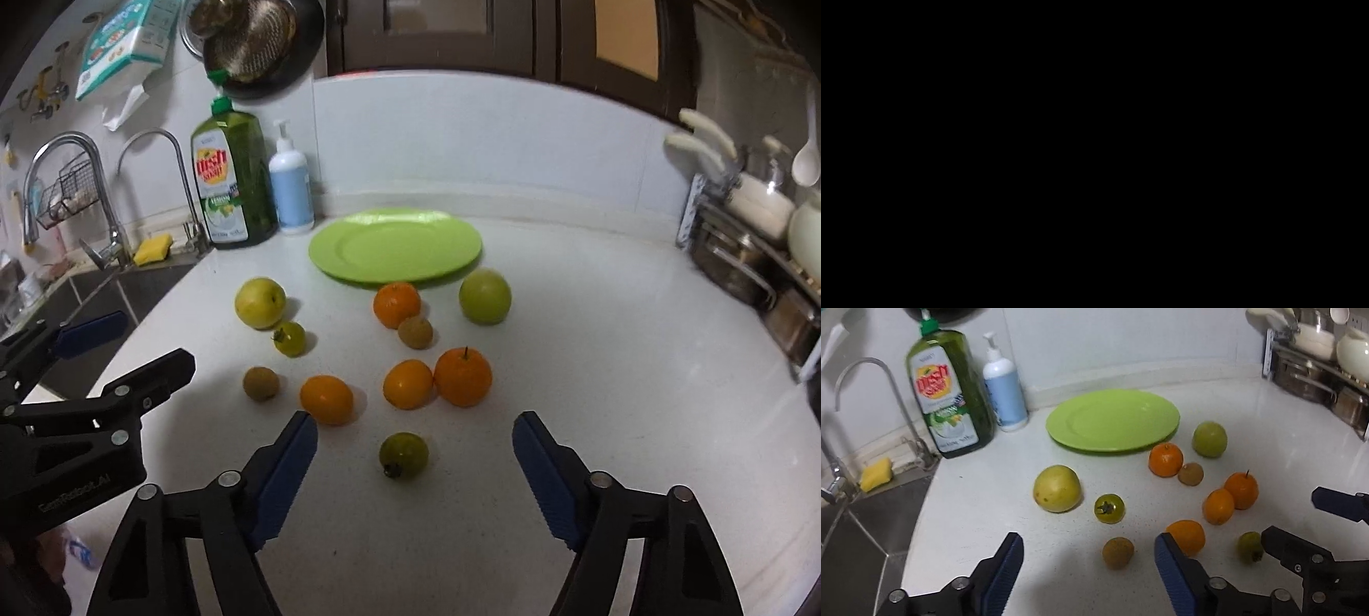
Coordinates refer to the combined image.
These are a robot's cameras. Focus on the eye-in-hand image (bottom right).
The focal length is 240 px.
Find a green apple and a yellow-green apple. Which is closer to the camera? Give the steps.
Green apple: at (1209, 439), depth ≈ 27.9 cm
Yellow-green apple: at (1058, 488), depth ≈ 23.1 cm
Compare the depths: 23.1 < 27.9
Closer: yellow-green apple
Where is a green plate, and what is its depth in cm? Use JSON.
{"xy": [1113, 421], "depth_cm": 39.7}
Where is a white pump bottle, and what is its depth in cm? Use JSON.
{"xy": [1005, 385], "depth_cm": 36.9}
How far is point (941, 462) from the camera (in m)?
0.382
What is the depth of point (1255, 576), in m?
0.161
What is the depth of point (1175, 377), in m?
0.522
